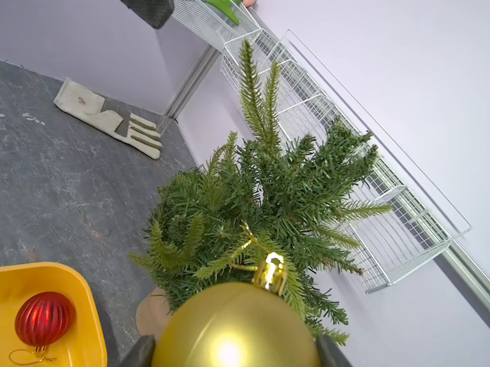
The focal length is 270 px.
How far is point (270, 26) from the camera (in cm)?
71.6
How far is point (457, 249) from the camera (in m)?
0.428
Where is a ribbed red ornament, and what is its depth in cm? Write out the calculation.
Pixel: (46, 314)
Opposite edges: (26, 301), (61, 336)
Size in pixels = sqrt((61 - 26)**2 + (336 - 301)**2) = 49 px
True size ~ 5.6 cm
Distance = focal length * true size / size in pixels = 270 * 5.6 / 49 = 30.9 cm
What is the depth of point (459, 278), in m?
0.444
